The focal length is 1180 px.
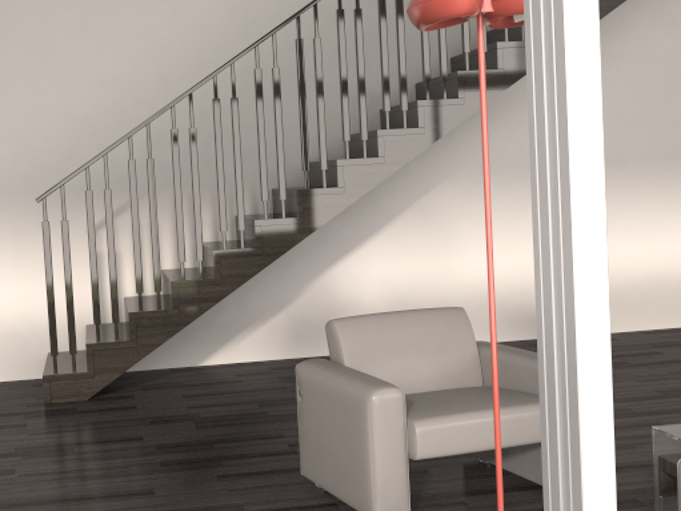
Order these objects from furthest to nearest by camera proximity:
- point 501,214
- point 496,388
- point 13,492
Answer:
1. point 501,214
2. point 13,492
3. point 496,388

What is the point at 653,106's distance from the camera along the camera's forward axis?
9042 mm

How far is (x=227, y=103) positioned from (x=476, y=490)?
4.24 meters

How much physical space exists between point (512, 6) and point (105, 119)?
5.73 m

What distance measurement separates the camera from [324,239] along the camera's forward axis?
8.58m

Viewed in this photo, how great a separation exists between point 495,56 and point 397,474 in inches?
159

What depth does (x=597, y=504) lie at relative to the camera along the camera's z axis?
1810 mm

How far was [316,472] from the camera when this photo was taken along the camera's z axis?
4943mm

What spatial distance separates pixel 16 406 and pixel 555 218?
19.5 ft

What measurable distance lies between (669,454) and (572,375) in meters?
2.80

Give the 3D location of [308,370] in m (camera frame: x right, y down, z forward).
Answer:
(-0.14, 0.48, 4.97)

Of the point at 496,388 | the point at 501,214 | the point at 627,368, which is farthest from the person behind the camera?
the point at 501,214

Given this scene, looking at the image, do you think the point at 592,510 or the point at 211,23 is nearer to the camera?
the point at 592,510

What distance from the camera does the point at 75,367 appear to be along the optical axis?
23.9 feet

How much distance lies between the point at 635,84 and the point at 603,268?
24.8ft

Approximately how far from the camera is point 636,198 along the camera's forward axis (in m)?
9.06

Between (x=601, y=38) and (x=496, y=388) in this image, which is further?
(x=601, y=38)

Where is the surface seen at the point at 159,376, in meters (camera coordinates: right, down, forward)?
(-1.24, 0.83, 8.06)

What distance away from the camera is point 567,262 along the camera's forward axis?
5.91ft

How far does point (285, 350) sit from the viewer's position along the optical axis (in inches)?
337

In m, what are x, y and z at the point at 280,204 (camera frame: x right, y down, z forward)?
(-0.41, -0.35, 8.13)

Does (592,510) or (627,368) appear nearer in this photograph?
(592,510)

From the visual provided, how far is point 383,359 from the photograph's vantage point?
16.6ft
